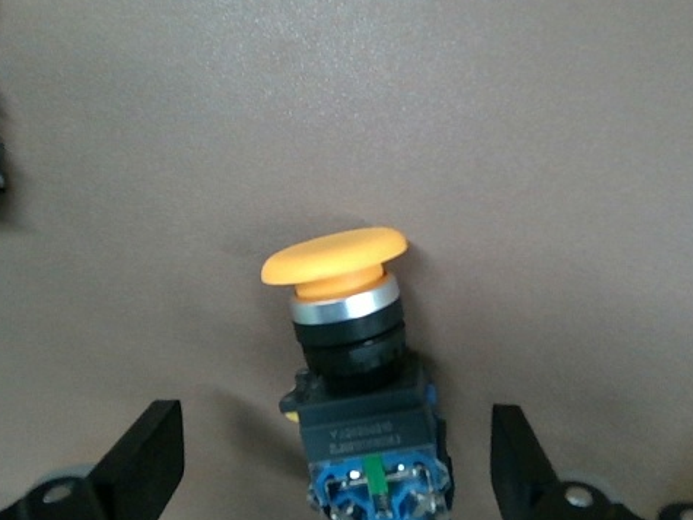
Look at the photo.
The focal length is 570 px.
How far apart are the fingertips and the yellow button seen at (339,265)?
55 mm
